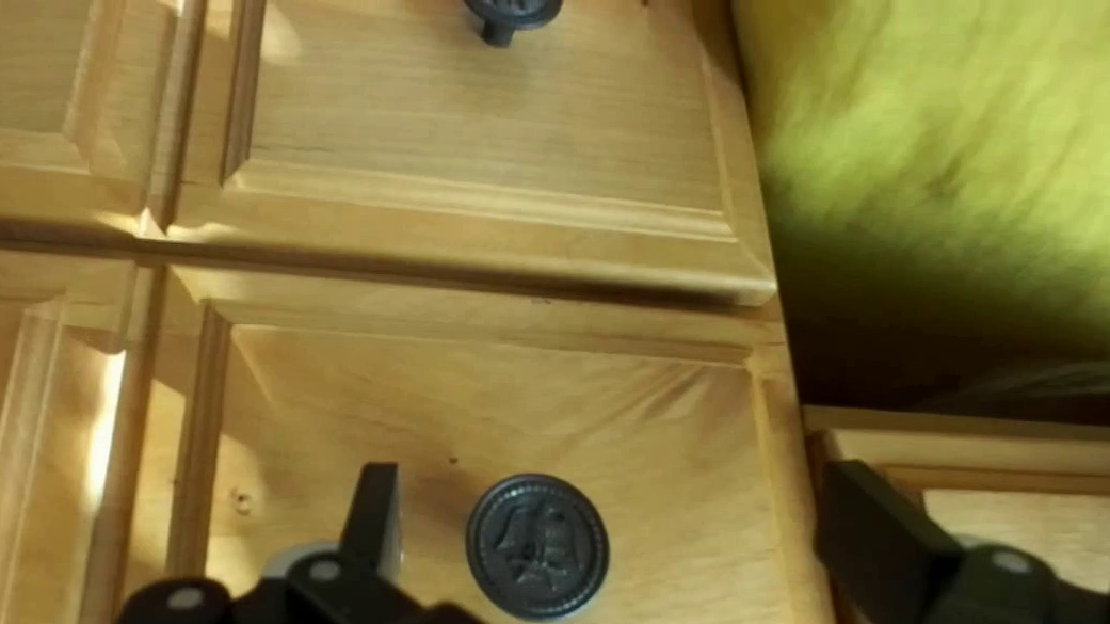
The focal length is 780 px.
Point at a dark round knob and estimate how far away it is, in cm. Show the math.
Pixel: (537, 546)
Edge pixels: (537, 474), (537, 621)
Size in the image = 621 - 474 = 147 px
Physical size ~ 3.1 cm
Depth = focal length * physical size / size in the image = 780 * 3.1 / 147 = 16.4 cm
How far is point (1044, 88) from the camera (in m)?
0.223
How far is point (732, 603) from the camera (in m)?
0.188
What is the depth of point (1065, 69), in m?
0.219
